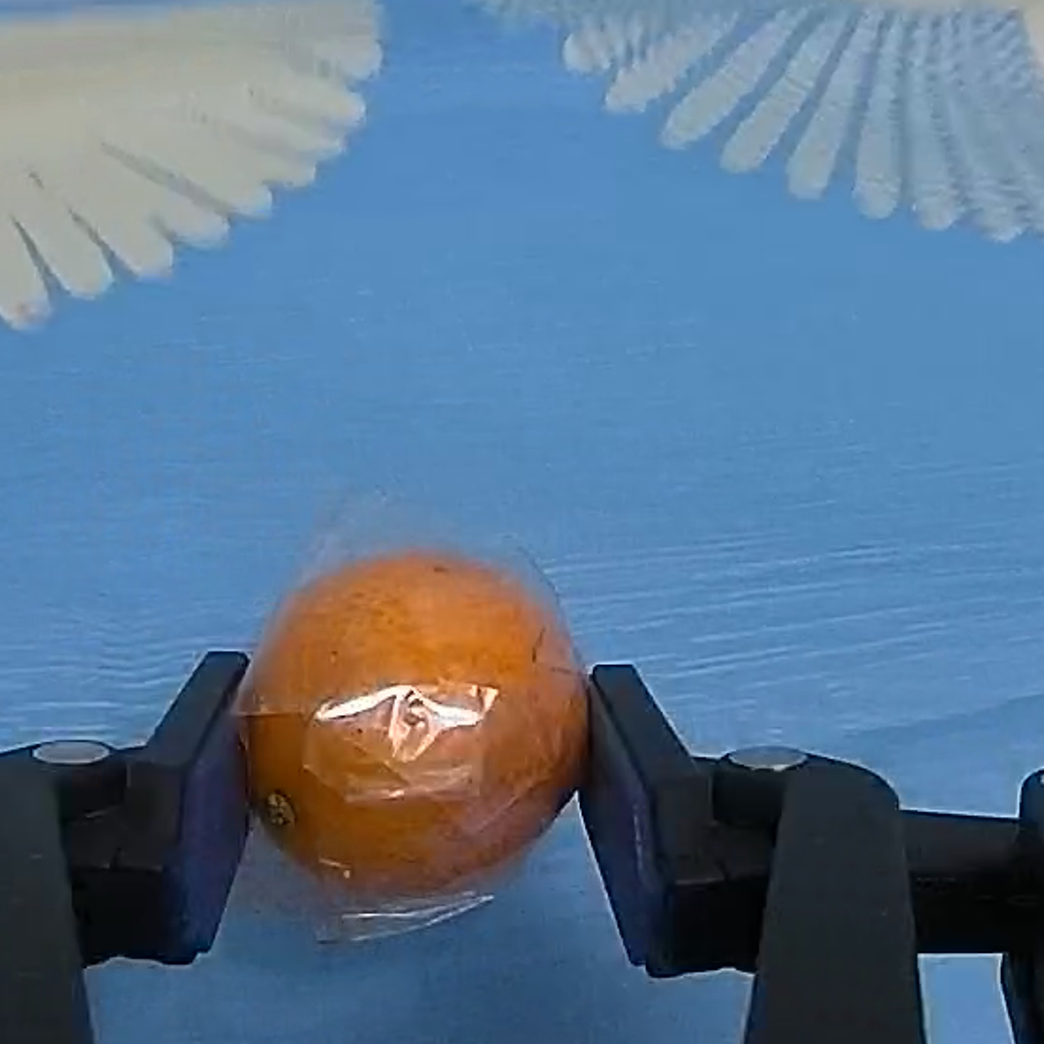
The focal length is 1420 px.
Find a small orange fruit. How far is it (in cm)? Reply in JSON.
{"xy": [418, 727], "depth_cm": 12.2}
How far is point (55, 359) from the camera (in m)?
0.262
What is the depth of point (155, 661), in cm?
20.6
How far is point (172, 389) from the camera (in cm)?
25.6
